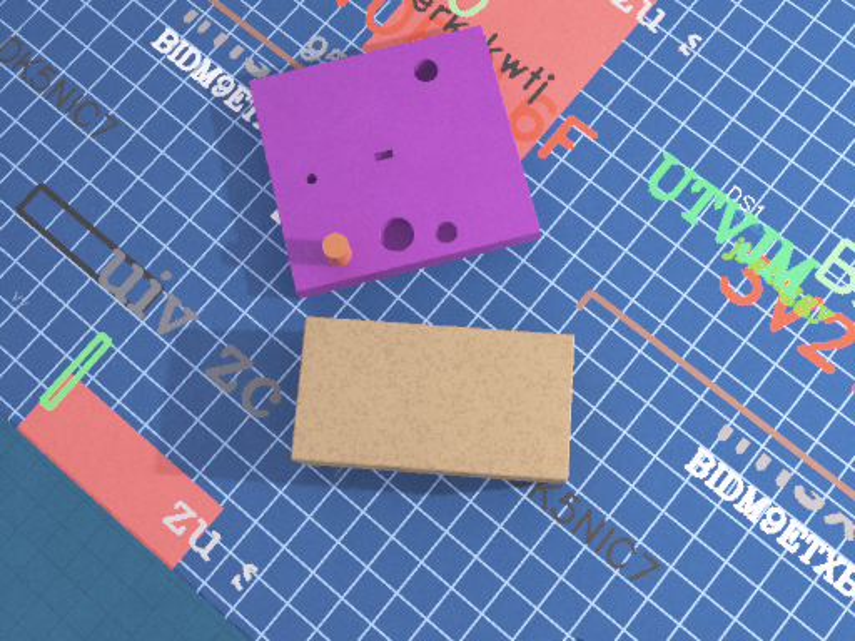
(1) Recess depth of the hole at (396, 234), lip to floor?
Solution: 0.4 in
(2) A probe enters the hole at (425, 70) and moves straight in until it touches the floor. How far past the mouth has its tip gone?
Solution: 0.4 in
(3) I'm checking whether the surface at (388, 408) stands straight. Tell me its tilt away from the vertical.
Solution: 90 deg
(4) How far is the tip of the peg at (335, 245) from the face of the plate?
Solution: 0.6 in
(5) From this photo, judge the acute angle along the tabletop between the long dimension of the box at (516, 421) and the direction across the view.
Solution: 4 deg
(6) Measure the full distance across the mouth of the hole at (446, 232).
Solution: 0.5 in
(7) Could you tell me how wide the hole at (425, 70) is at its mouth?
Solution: 0.5 in
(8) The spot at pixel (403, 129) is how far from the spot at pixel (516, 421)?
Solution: 6.5 in
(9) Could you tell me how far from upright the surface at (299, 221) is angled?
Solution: 90 deg
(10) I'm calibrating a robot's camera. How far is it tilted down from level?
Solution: 78 deg
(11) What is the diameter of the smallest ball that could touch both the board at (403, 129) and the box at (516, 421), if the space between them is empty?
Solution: 0.7 in
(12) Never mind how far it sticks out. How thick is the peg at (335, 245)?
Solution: 0.5 in
